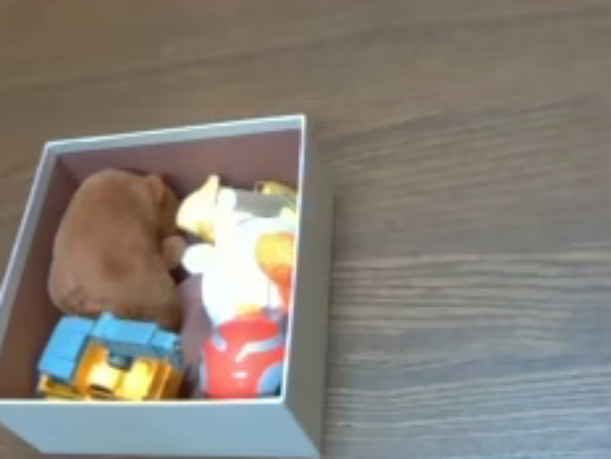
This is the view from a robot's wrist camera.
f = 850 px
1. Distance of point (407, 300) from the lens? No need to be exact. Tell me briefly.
Looks like 569 mm.
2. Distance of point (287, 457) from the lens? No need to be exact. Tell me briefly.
Looks like 531 mm.
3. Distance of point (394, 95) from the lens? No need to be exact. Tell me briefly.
Looks like 663 mm.
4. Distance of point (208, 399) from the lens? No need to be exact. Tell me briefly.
Looks like 495 mm.
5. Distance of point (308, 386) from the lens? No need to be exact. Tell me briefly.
Looks like 506 mm.
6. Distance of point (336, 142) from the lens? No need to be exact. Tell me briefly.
Looks like 652 mm.
